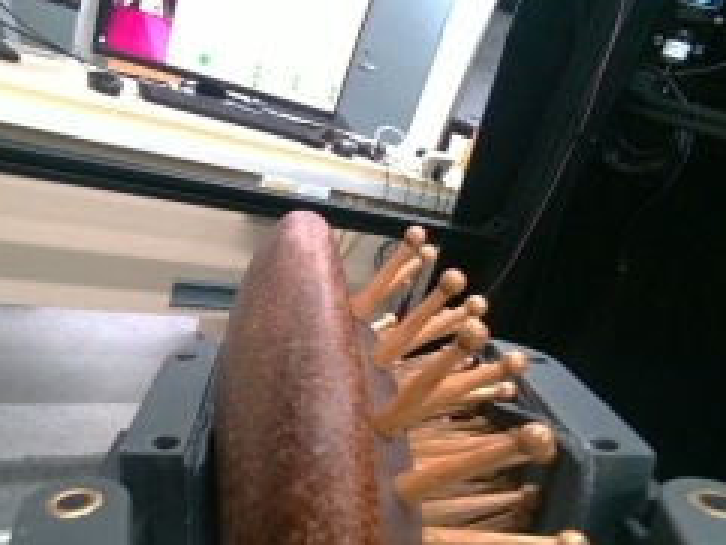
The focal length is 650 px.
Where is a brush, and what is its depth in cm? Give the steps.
Location: (432, 522)
Endpoints: (218, 465), (553, 460)
Span in pixels = sqrt((553 - 218)**2 + (465 - 460)**2) = 335 px
Physical span ~ 4.4 cm
Distance from the camera = focal length * physical span / span in pixels = 650 * 4.4 / 335 = 8.5 cm
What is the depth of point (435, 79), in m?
4.314
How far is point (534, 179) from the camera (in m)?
1.294
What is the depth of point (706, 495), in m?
0.074
